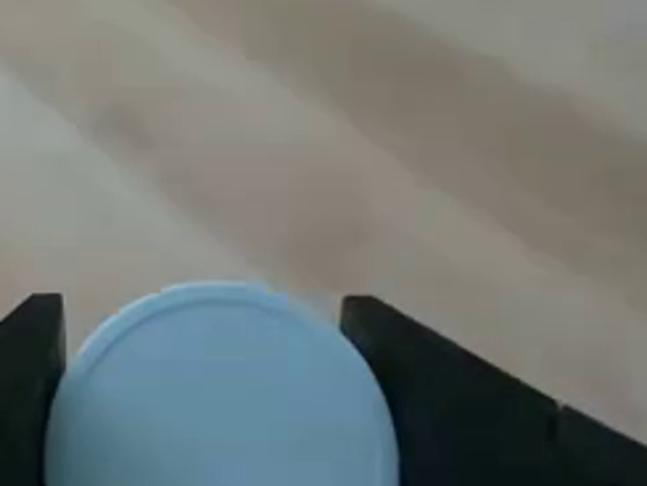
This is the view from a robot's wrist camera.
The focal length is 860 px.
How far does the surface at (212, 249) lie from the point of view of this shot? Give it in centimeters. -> Approximately 26.3 cm.
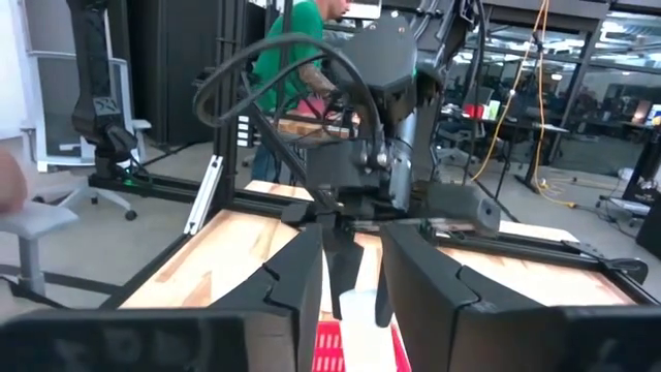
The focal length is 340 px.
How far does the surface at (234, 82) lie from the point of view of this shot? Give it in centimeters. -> Approximately 57.9 cm.
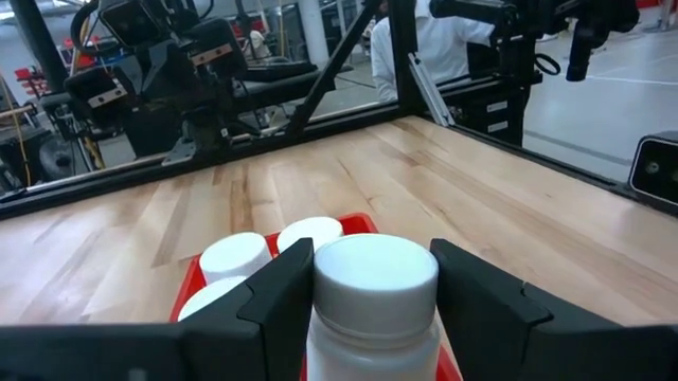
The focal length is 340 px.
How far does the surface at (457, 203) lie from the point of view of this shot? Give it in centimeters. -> Approximately 32.7 cm.
